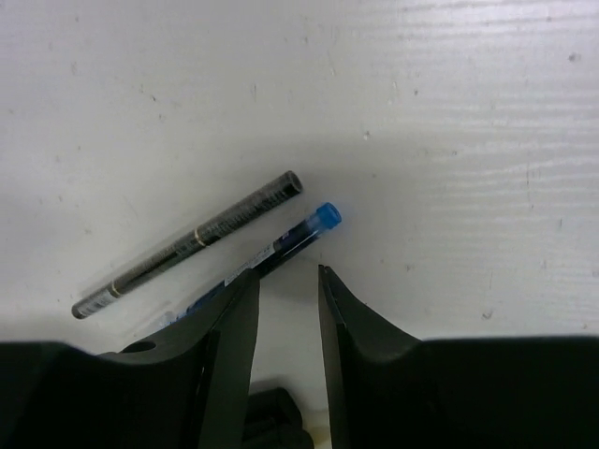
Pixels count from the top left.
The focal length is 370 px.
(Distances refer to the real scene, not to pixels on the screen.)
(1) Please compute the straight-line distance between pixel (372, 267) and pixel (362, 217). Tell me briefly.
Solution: Best guess: 21 millimeters.
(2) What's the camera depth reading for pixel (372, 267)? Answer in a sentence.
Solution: It's 148 millimeters away.
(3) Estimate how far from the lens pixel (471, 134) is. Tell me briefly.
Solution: Depth: 124 millimeters.
